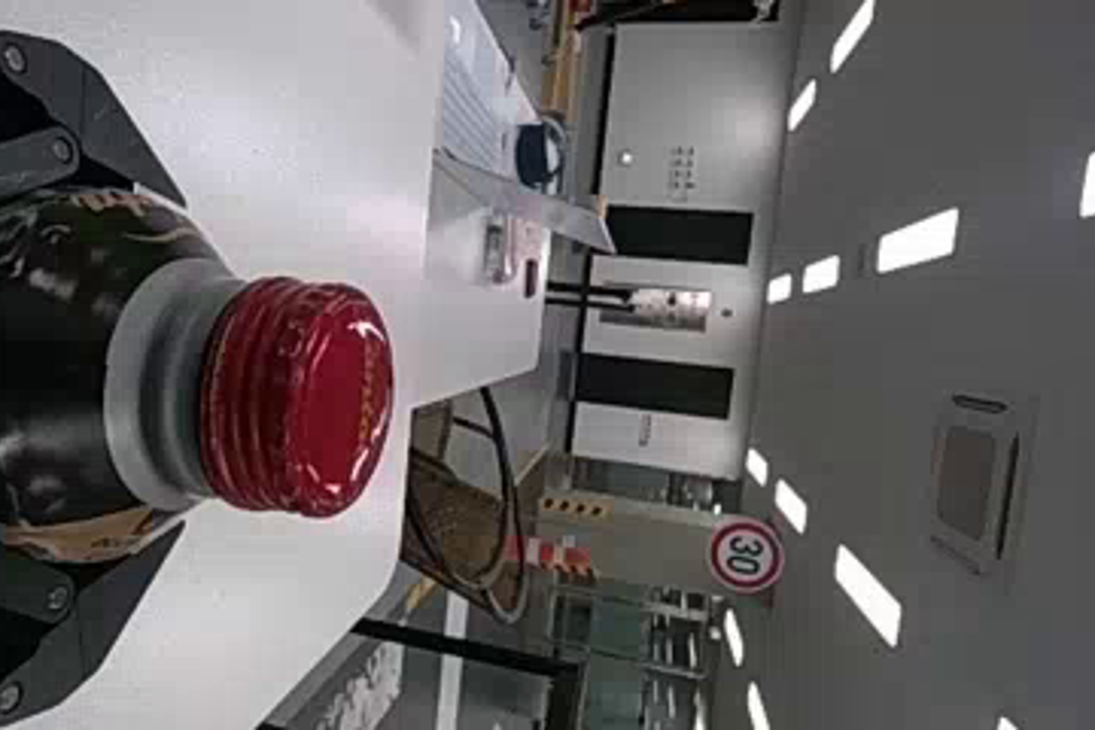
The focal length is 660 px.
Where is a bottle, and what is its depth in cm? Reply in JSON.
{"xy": [159, 387], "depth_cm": 10.1}
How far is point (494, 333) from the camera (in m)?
1.335
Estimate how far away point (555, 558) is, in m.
4.338
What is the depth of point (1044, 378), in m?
2.828
